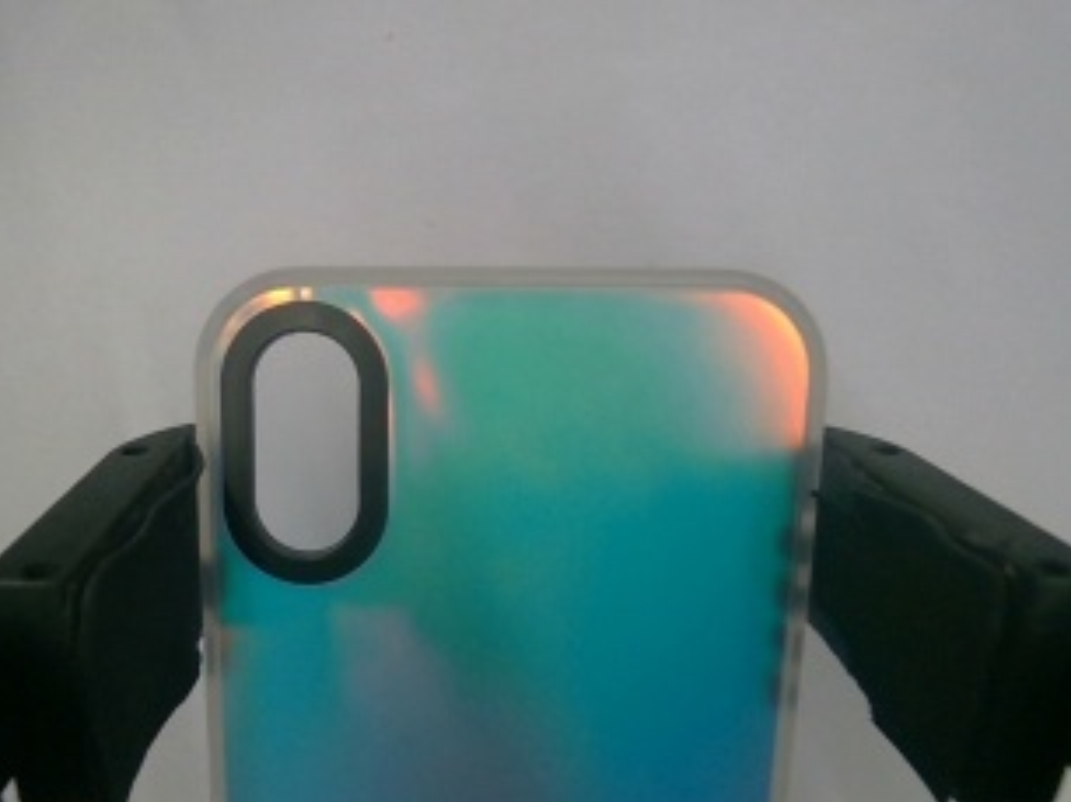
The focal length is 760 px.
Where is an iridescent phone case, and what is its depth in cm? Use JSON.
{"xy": [498, 674], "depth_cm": 8.6}
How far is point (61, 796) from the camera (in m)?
0.063
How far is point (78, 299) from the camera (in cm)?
17.2
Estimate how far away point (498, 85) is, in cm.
19.5
